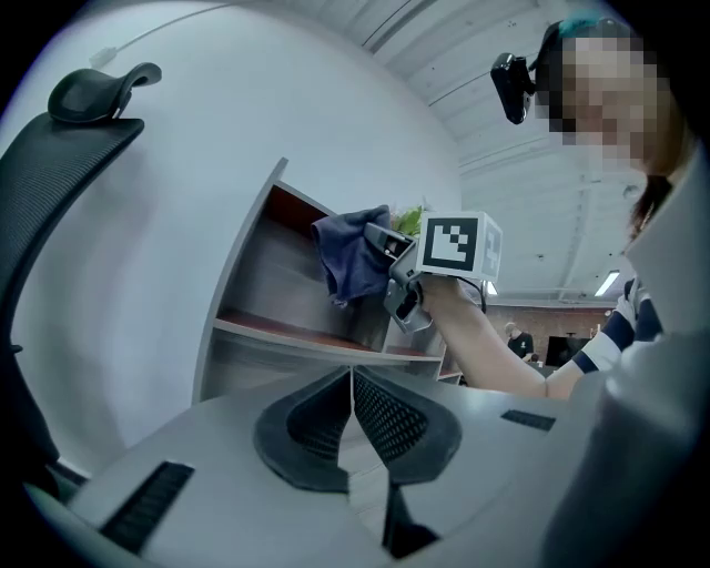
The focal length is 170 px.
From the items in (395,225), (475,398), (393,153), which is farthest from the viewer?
(393,153)

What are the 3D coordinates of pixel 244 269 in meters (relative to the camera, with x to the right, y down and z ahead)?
(-0.215, -0.029, 0.302)

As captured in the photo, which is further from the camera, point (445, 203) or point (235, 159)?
point (445, 203)

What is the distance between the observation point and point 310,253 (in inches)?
15.06

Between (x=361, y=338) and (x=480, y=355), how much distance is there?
27.1cm

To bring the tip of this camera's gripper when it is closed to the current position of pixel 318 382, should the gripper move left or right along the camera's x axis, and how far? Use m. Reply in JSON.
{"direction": "left", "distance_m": 0.026}

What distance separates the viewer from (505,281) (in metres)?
3.16

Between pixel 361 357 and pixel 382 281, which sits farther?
pixel 361 357

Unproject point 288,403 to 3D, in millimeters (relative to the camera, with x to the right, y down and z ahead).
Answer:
(-27, 52, 60)

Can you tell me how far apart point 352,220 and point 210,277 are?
0.29 meters

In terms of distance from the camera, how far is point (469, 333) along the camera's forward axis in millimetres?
169

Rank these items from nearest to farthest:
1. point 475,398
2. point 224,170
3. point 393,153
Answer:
point 475,398 < point 224,170 < point 393,153

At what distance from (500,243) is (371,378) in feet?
0.65

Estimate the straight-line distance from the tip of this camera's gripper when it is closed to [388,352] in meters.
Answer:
0.29

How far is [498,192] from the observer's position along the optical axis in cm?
148.9

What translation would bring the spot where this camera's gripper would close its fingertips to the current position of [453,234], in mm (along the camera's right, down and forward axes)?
(90, -101, 35)

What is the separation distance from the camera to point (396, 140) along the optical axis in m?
0.59

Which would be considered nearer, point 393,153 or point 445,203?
point 393,153

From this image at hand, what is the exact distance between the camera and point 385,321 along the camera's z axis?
35.4 cm

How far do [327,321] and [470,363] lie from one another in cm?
31.5

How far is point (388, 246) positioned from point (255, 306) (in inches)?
11.10

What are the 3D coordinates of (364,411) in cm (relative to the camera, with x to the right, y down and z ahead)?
(0.8, 8.0, 9.0)

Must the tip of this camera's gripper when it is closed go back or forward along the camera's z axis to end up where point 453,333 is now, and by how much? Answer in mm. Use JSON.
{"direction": "forward", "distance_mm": 73}

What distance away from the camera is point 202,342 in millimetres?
163

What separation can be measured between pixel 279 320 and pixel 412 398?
0.34 metres

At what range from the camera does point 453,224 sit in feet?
0.47

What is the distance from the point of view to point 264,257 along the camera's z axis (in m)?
0.33
